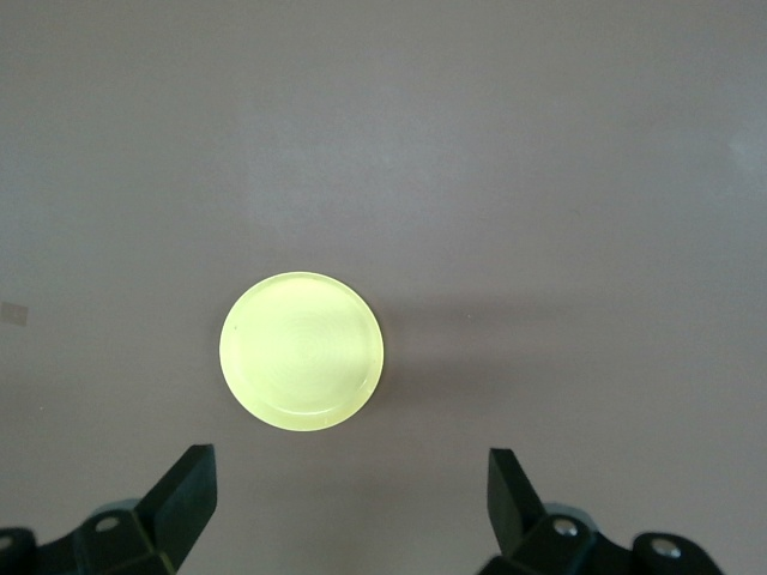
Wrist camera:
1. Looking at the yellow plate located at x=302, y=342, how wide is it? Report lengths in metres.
0.186 metres
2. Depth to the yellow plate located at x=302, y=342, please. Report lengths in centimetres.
53.8 centimetres
